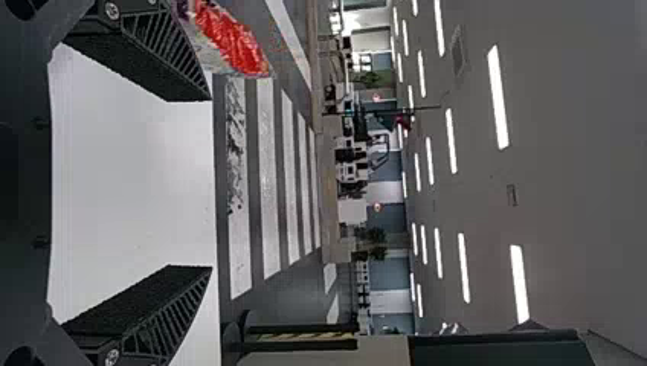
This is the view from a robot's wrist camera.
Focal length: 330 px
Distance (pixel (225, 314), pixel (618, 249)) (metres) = 2.7
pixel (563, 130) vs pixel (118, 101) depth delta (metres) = 2.4
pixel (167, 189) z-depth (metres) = 0.5
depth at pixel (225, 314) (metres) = 2.3
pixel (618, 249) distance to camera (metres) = 2.2
